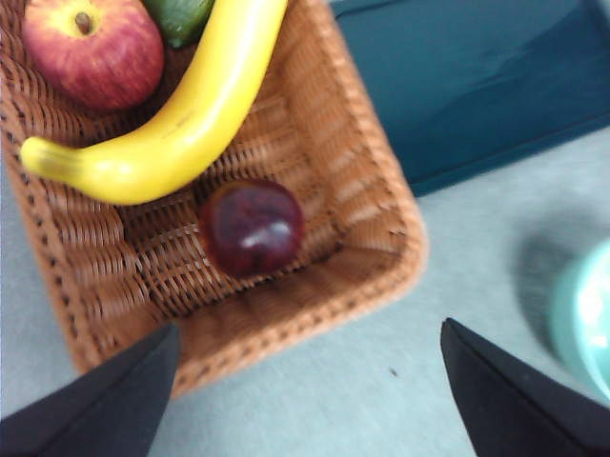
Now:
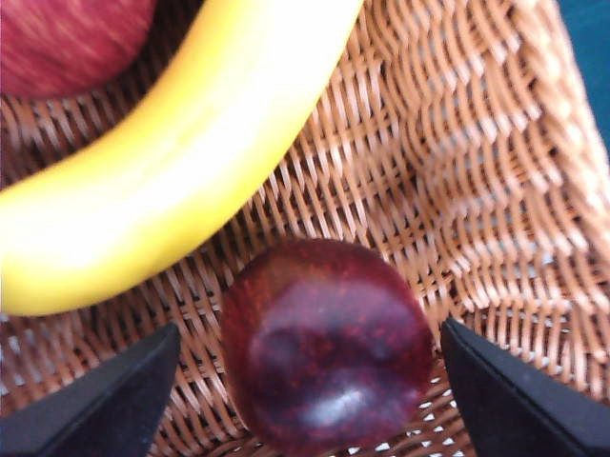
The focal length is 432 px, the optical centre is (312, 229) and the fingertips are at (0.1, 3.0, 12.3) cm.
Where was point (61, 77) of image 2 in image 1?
[122, 98]
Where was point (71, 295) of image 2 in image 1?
[129, 193]
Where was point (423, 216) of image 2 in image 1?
[315, 180]
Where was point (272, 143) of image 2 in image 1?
[228, 121]
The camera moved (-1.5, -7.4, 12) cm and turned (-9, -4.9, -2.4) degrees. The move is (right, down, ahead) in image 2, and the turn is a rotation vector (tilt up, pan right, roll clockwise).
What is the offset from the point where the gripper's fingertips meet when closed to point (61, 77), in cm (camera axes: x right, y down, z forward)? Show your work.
Same point in image 1: (122, 98)
Lens distortion: small
With the camera's turn undone = (122, 98) rotated by (9, 4.9, 2.4) degrees = (161, 18)
Parallax in x = 161 − 61 = 100 px
Pixels from centre = 161 − 312 = -151 px
Depth = (focal length × move right − pixels from centre × move ahead) ÷ parallax = (432 × (-1.5) − (-151) × 12) ÷ 100 = (-648 − (-1812)) ÷ 100 = 1164 ÷ 100 = 11.6 cm
Right of the camera = (x − centre x) × depth ÷ focal length = (61 − 312) × 11.6 ÷ 432 = -6.7 cm
Down from the camera = (y − centre y) × depth ÷ focal length = (77 − 229) × 11.6 ÷ 432 = -4.1 cm
From the fingertips = (right, down, depth) − fingertips = (-6.7, -4.1, 11.6) − (0.1, 3.0, 12.3) = (-6.8, -7.1, -0.7) cm
Between the fingers? no
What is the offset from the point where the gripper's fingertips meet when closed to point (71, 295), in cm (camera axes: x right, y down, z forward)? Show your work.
Same point in image 1: (129, 193)
Lens distortion: small
With the camera's turn undone = (129, 193) rotated by (9, 4.9, 2.4) degrees = (170, 119)
Parallax in y = 119 − 295 = -176 px
Pixels from centre = 119 − 229 = -110 px
Depth = (focal length × move down − pixels from centre × move ahead) ÷ parallax = (432 × (-7.4) − (-110) × 12) ÷ (-176) = (-3196.8 − (-1320)) ÷ (-176) = -1876.8 ÷ (-176) = 10.7 cm
Right of the camera = (x − centre x) × depth ÷ focal length = (71 − 312) × 10.7 ÷ 432 = -6.0 cm
Down from the camera = (y − centre y) × depth ÷ focal length = (295 − 229) × 10.7 ÷ 432 = 1.6 cm
From the fingertips = (right, down, depth) − fingertips = (-6.0, 1.6, 10.7) − (0.1, 3.0, 12.3) = (-6.1, -1.4, -1.6) cm
Between the fingers? no
